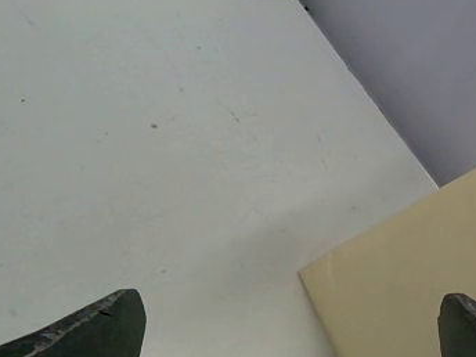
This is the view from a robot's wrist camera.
Query: Determine whether the bag at (378, 287) is within 20in of the end-effector fingertips.
Result: yes
